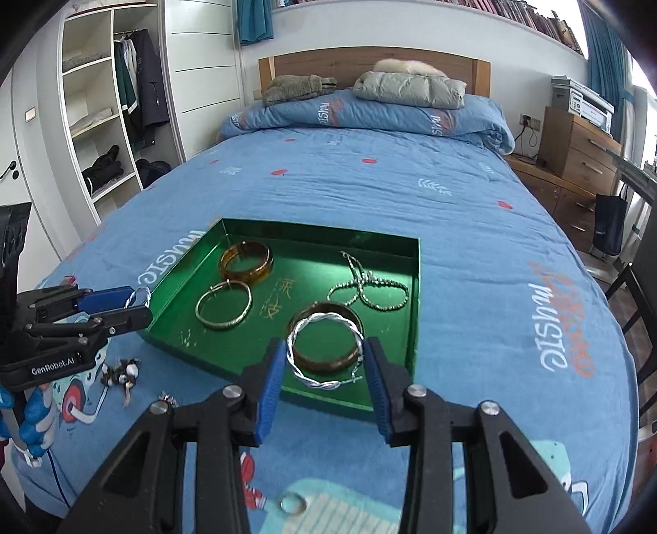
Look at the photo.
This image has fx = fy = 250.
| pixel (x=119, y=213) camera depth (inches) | 23.4 |
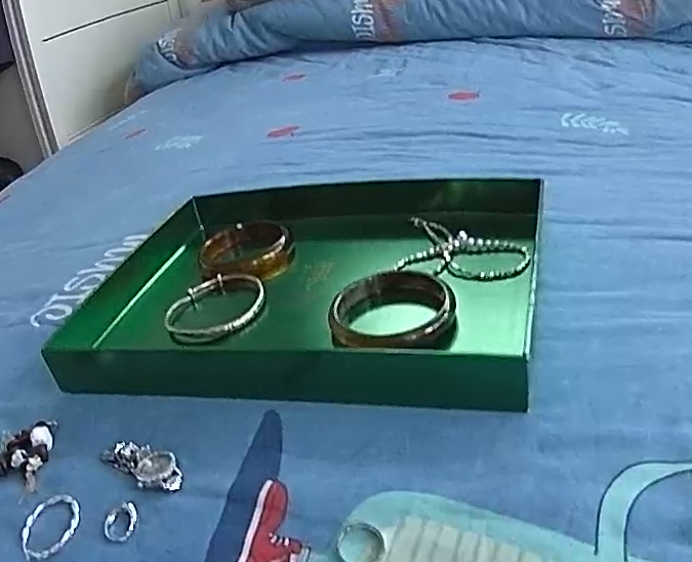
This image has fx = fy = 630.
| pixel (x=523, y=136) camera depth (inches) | 26.3 |
